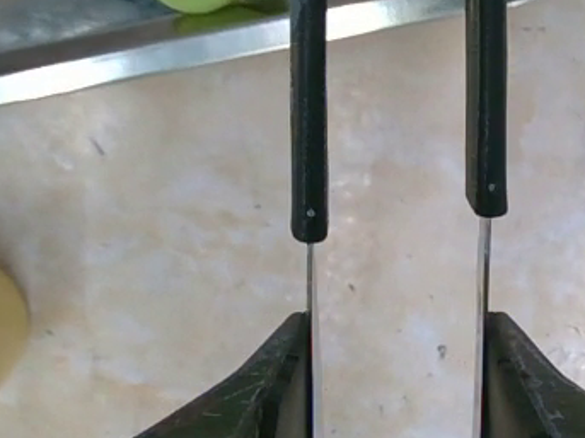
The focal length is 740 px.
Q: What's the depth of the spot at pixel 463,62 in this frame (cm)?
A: About 26.5 cm.
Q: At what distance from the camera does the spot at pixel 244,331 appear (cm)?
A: About 31.0 cm.
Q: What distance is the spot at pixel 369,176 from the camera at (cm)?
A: About 28.1 cm.
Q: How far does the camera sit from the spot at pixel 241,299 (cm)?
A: About 30.7 cm.
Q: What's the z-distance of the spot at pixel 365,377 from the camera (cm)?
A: About 30.2 cm.
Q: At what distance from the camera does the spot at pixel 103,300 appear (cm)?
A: About 32.3 cm.
